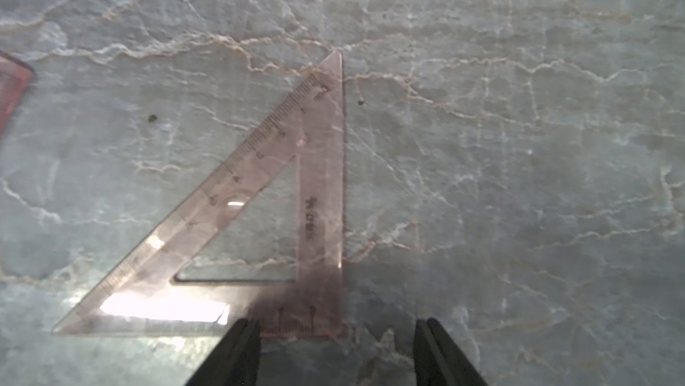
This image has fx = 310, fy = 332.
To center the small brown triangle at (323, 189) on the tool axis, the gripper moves zero centimetres to the left and three centimetres up.
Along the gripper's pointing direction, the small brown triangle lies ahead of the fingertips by three centimetres.
